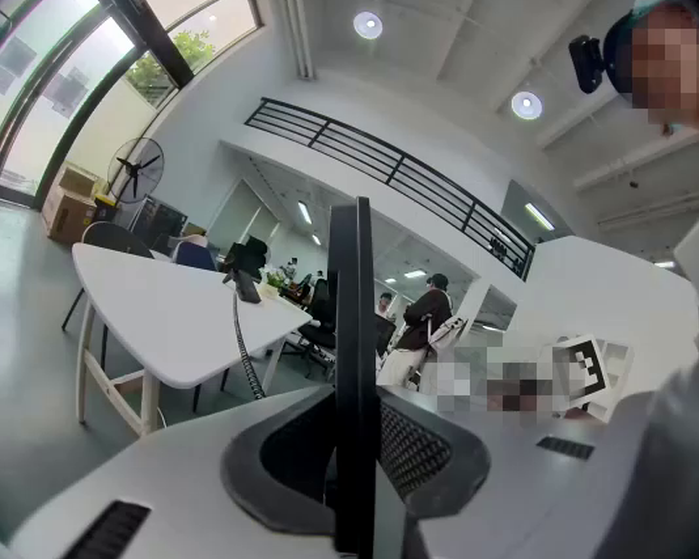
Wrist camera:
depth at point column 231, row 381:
1.24 m
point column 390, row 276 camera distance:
5.27 m
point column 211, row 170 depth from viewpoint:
3.08 m
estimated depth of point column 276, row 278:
1.15 m
